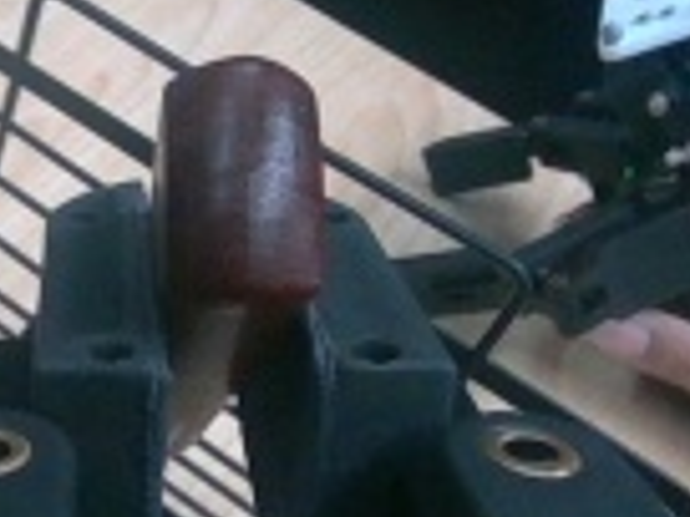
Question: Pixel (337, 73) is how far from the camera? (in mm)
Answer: 524 millimetres.

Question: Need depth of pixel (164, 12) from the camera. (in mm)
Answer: 504 millimetres.

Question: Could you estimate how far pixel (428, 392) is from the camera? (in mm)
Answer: 80 millimetres.

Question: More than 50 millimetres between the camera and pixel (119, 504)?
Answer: Yes.

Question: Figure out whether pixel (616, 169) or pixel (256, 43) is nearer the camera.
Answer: Pixel (616, 169).

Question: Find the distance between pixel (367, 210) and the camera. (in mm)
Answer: 466 millimetres.

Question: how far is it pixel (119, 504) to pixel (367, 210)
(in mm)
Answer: 389 millimetres.

